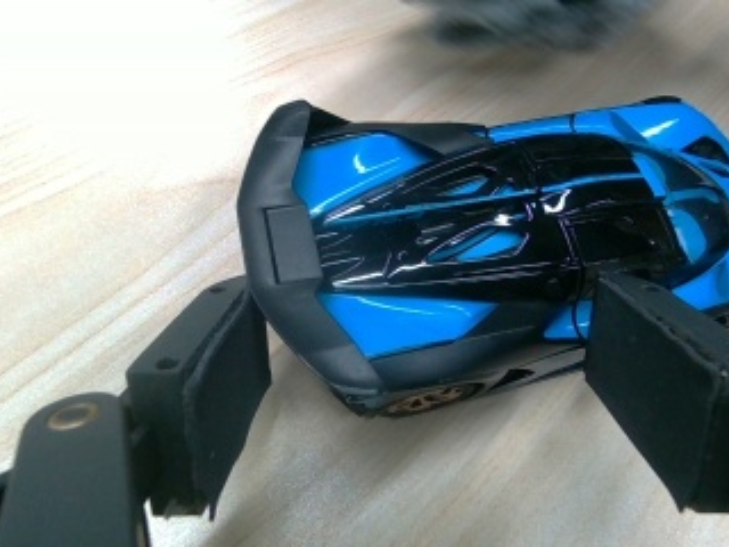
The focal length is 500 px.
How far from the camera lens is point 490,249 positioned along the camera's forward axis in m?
0.09

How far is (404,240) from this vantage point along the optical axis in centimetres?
9.0

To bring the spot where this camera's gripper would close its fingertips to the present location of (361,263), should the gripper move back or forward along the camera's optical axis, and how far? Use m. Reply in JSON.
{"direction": "back", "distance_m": 0.026}

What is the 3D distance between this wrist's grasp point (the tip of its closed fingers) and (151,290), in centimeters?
6.7

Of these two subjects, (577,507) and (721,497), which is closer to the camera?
(721,497)

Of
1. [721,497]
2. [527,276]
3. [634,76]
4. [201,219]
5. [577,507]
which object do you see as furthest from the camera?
[634,76]

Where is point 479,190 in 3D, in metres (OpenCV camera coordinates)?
(0.022, -0.016, 0.094)

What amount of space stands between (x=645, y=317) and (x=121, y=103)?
0.504 feet

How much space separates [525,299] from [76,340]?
0.328ft

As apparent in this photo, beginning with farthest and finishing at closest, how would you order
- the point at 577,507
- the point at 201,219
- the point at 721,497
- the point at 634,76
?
the point at 634,76, the point at 201,219, the point at 577,507, the point at 721,497

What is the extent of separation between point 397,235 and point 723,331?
5.3 cm

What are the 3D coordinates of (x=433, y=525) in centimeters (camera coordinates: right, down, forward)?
(1.5, 5.4, 10.4)

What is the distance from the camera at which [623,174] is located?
95 millimetres

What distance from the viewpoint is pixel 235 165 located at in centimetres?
14.6

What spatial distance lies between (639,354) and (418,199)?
0.151ft

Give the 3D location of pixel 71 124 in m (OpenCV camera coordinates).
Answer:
(-0.086, -0.044, 0.148)

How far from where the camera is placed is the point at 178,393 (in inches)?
2.53

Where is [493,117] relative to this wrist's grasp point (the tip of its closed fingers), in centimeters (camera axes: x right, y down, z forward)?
(3.1, -6.1, 5.4)

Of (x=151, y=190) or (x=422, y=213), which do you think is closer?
(x=422, y=213)

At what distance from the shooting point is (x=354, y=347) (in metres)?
0.08

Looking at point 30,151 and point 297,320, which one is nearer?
point 297,320

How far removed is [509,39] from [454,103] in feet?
0.15

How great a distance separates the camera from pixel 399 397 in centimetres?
8.0

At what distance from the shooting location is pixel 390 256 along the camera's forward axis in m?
0.09

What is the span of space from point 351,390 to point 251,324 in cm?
2.2

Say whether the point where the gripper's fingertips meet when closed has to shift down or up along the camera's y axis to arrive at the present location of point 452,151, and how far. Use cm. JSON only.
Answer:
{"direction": "up", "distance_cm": 3.2}

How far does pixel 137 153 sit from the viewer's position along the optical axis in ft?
0.47
